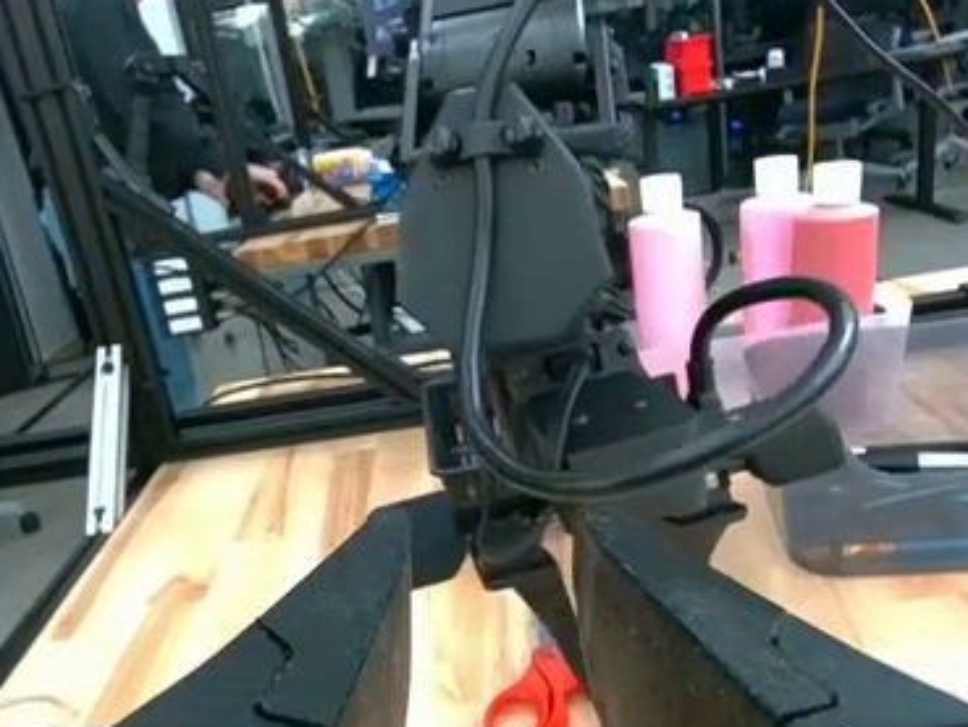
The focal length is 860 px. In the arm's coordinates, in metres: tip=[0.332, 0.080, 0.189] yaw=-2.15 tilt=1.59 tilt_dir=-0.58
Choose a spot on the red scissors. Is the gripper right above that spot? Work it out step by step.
Red scissors: pixel (544, 691)
Where the gripper would land: below the image
Error right in the image ≈ 0.000 m
Error up in the image ≈ 0.223 m
Image right, in the arm's axes = (cos(yaw), sin(yaw)) = (cos(-2.15), sin(-2.15)) = (-0.547, -0.837)
Image up, in the arm's axes = (-sin(yaw), cos(yaw)) = (0.837, -0.547)
Move = error right · image right + error up · image up = 0.000 · (-0.547, -0.837) + 0.223 · (0.837, -0.547) = (0.187, -0.122) m
New position = tip + move = (0.332, 0.080) + (0.187, -0.122) = (0.519, -0.042) m
Distance to move = √(0.187² + (-0.122)²) = 0.223 m
Lined up (within 0.02 m)? 0.223 ≥ 0.02, so no
